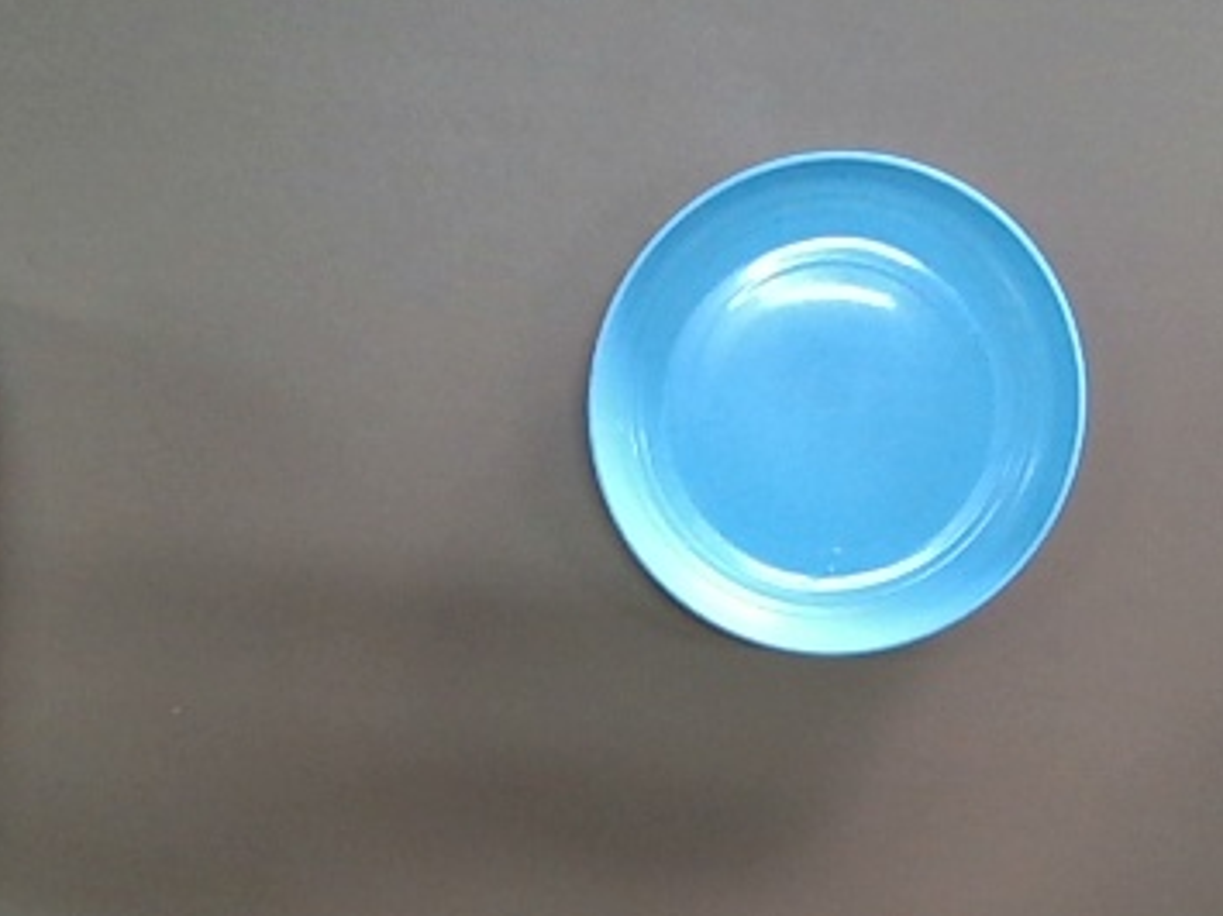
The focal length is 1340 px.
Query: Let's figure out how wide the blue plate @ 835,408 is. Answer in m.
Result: 0.198 meters
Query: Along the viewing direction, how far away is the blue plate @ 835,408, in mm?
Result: 549 millimeters
